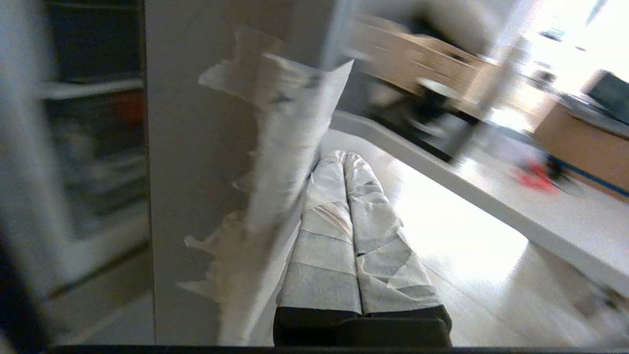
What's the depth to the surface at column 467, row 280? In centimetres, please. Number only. 175.2
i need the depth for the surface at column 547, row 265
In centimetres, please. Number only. 207.1
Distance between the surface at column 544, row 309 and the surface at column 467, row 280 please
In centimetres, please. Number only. 47.2
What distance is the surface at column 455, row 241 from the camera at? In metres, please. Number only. 1.960
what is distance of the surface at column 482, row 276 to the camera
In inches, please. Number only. 71.5
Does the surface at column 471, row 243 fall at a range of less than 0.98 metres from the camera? no
